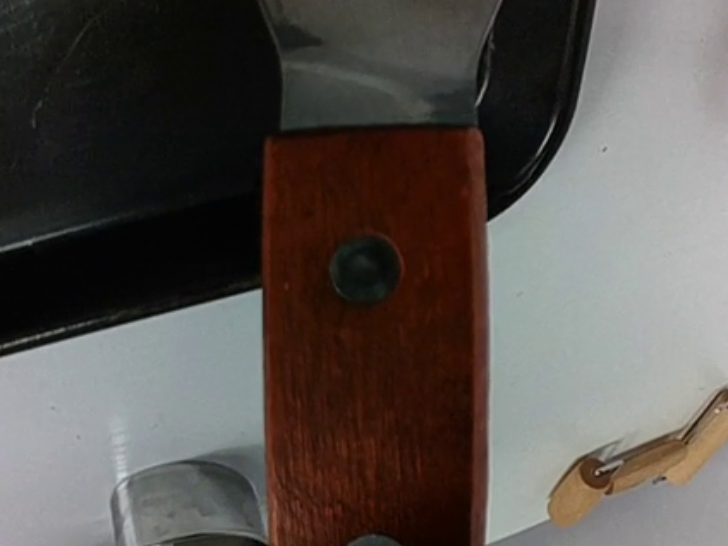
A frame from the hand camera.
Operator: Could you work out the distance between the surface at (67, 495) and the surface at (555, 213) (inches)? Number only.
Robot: 8.9
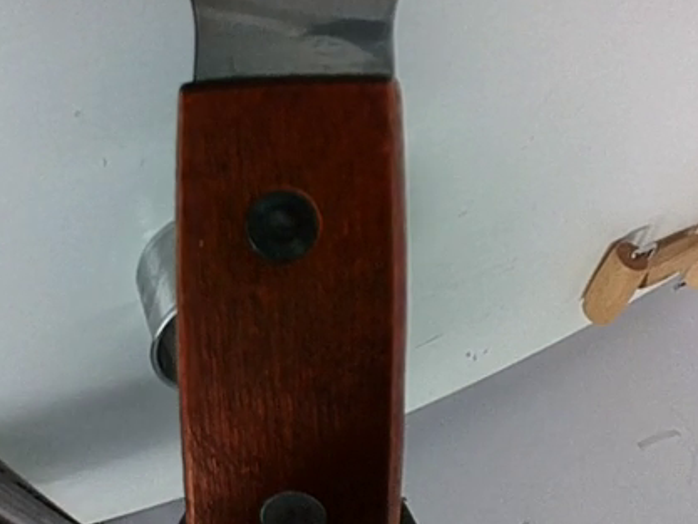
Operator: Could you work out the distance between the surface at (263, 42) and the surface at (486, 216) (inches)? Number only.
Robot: 8.8
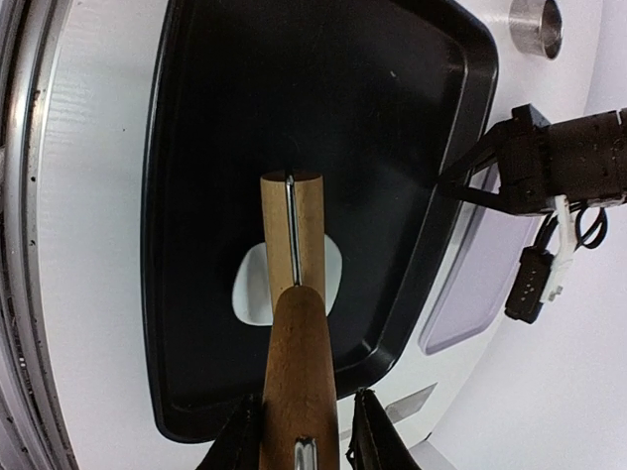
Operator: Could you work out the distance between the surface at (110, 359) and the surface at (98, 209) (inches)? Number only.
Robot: 3.9
